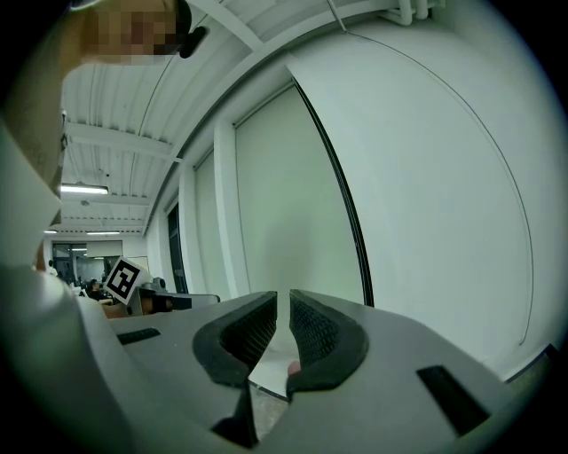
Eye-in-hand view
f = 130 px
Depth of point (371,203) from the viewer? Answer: 45 centimetres
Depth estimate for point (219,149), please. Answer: 100 centimetres
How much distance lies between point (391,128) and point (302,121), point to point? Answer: 60 centimetres
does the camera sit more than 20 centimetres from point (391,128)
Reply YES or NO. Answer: YES
